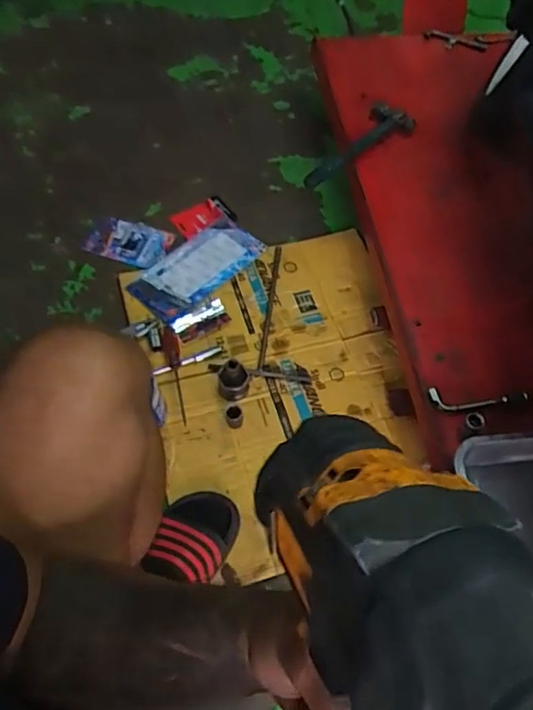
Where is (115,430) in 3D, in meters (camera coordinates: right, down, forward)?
(-0.122, 0.062, 0.447)

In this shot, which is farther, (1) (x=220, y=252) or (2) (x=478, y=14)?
(2) (x=478, y=14)

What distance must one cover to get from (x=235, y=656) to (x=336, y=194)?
1.020 m

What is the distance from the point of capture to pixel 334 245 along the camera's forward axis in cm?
113.5

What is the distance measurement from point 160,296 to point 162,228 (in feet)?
0.649

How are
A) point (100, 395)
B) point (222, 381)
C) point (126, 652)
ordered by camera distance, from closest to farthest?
point (126, 652)
point (100, 395)
point (222, 381)

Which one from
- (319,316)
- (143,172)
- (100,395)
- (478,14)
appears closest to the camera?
(100,395)

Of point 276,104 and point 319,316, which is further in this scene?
point 276,104

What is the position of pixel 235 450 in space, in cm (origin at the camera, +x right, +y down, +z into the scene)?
(-4.9, 15.4, 88.5)

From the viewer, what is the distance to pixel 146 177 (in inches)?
53.75

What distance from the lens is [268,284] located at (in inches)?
42.41

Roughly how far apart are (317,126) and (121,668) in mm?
1269

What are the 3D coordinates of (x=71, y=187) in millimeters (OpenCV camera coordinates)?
(-521, -449, 1472)

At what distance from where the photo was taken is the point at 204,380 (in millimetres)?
953

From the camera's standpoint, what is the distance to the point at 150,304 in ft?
3.387

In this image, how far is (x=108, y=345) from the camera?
0.437m

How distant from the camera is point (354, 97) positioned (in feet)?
4.456

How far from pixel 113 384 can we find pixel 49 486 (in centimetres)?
9.4

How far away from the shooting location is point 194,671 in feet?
1.062

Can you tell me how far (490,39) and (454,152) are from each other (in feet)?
1.806

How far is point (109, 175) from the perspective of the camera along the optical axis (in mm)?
1436

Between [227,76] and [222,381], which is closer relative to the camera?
[222,381]

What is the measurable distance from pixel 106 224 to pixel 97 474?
80.4 centimetres
